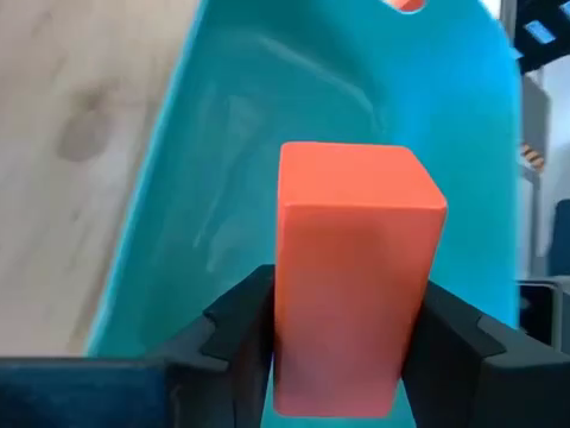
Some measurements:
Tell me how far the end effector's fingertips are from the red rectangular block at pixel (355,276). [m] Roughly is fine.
0.04 metres.

